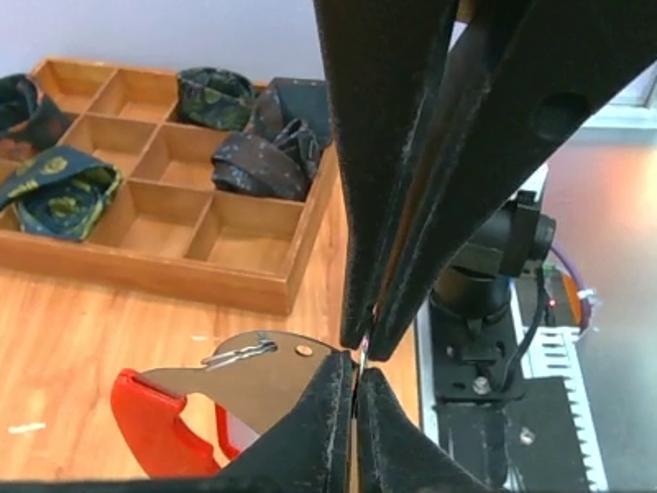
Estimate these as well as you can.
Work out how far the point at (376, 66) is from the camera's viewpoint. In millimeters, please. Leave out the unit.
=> 90
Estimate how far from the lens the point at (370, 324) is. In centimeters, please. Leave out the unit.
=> 14.1
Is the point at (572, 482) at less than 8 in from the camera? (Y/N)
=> N
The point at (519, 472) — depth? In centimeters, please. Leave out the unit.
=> 44.3
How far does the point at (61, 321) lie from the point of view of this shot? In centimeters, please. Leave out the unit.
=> 54.5
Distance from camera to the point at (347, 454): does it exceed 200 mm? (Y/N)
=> N
